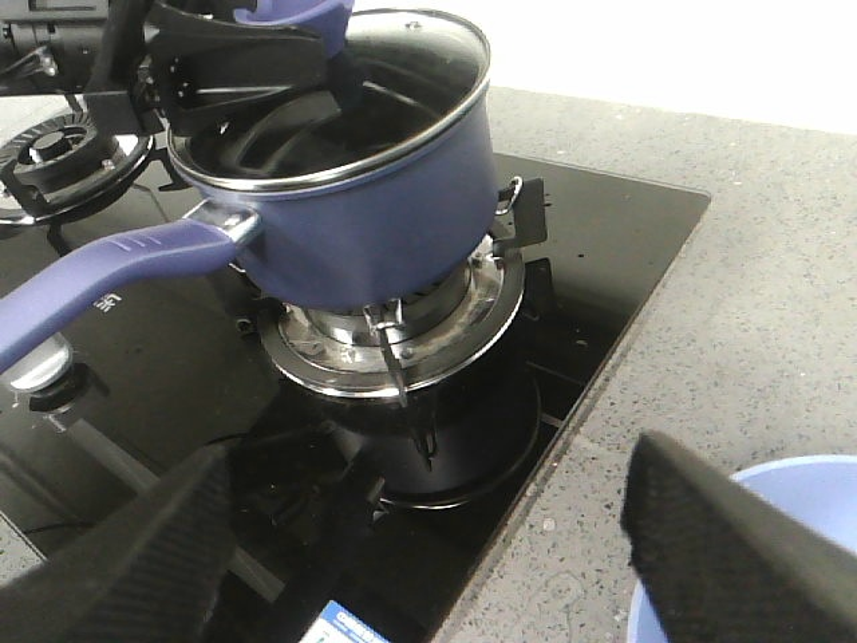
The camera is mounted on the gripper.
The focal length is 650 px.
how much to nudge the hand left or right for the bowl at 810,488 Maybe 14.2cm to the right.
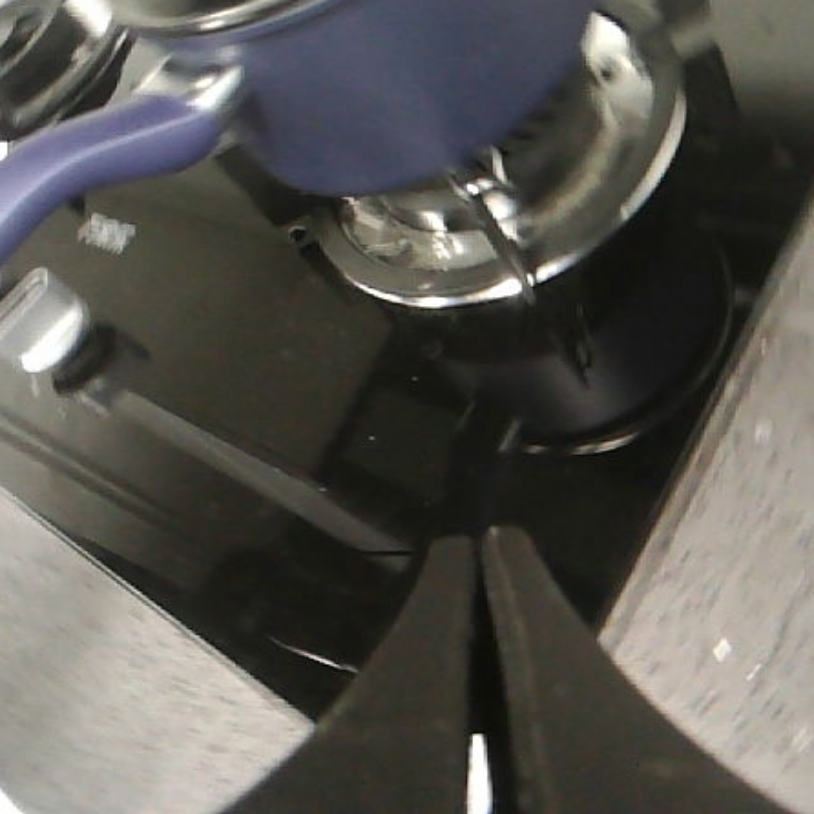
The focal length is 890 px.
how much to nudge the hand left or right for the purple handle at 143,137 Maybe 9.7cm to the left.
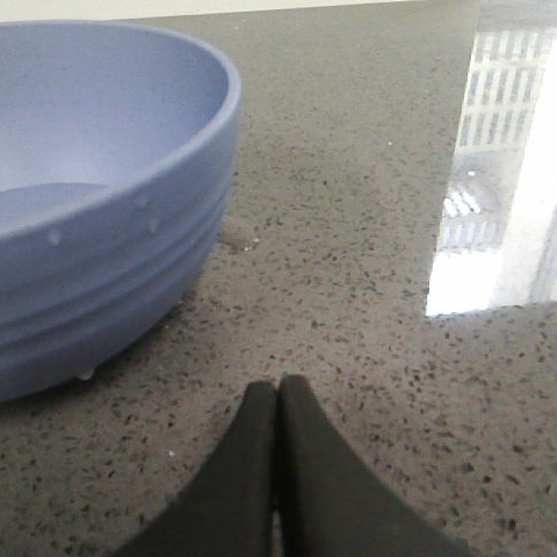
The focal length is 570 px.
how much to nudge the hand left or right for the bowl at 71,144 Maybe 8.1cm to the left.
